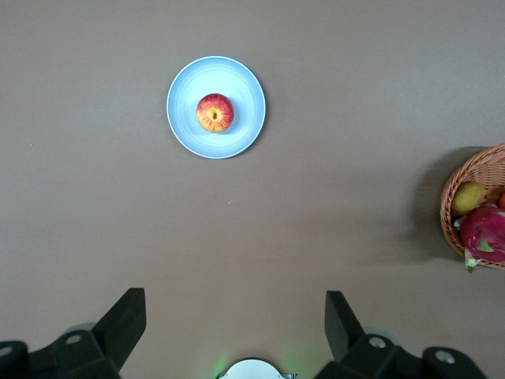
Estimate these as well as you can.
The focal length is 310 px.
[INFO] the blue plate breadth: 20 centimeters
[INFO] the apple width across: 7 centimeters
